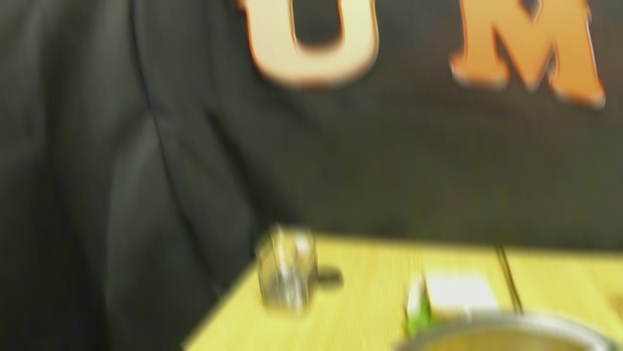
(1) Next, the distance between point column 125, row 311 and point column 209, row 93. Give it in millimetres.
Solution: 637
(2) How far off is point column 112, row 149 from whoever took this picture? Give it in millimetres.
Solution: 629
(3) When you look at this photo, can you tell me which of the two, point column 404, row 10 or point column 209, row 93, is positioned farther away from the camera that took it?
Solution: point column 209, row 93
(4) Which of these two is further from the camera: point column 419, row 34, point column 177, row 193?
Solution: point column 177, row 193
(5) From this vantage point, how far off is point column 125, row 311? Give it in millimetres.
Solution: 592
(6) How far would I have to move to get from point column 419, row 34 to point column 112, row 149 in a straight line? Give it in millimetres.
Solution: 712
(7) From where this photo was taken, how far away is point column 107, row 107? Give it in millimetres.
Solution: 622
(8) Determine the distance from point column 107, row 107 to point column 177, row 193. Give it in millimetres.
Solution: 327
